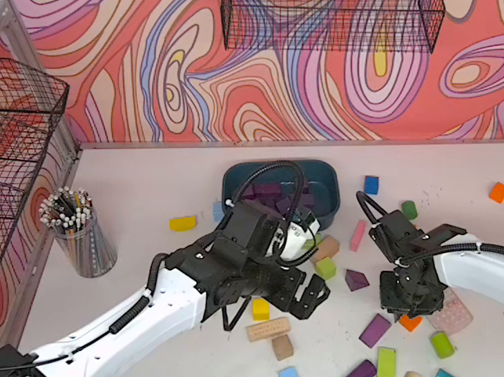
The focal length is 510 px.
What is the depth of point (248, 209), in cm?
64.2
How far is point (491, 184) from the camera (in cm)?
114.2
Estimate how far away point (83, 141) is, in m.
1.256
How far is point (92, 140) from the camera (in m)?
1.255
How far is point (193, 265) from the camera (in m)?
0.597
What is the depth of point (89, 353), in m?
0.463
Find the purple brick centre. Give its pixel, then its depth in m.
(378, 327), 0.926 m
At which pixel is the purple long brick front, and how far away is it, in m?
(365, 370), 0.861 m
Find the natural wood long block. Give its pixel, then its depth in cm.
(279, 326), 92.1 cm
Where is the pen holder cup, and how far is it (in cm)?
(70, 216), 86.7 cm
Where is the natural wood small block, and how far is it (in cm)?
(283, 347), 88.4 cm
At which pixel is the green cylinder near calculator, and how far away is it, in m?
(440, 342), 0.892 m
